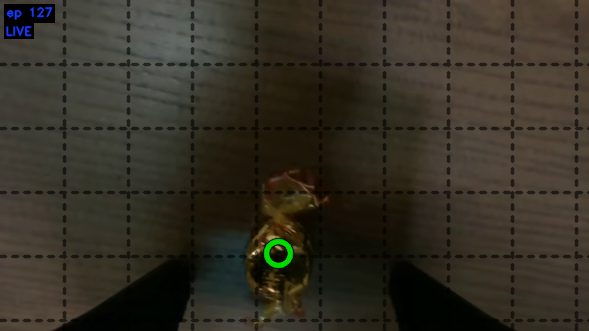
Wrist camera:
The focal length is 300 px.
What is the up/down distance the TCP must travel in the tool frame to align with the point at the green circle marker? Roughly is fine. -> 1cm up
